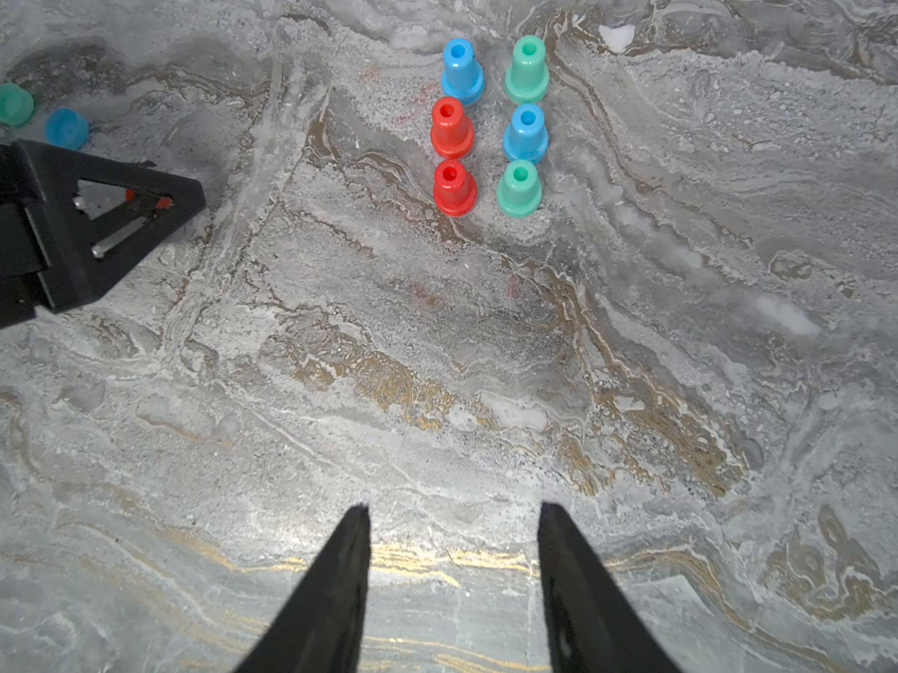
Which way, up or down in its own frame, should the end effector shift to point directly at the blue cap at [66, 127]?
up
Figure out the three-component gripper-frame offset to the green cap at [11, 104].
31.3 centimetres to the left, then 6.4 centimetres up, then 25.1 centimetres forward
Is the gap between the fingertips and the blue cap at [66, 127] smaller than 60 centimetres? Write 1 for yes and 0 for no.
1
